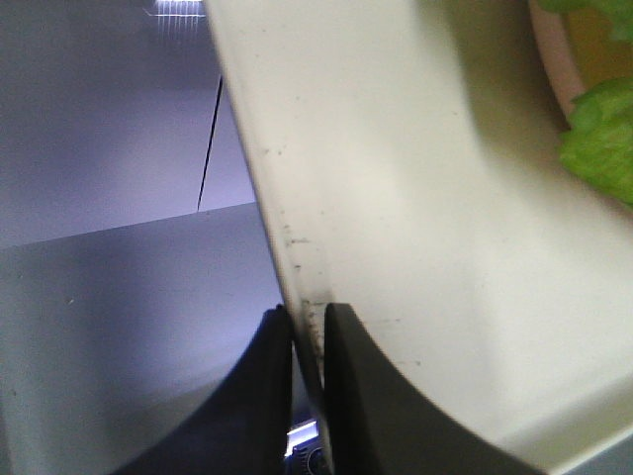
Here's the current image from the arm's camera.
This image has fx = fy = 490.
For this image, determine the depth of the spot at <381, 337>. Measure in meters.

0.140 m

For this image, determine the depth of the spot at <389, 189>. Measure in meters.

0.144 m

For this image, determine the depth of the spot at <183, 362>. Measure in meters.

1.008 m

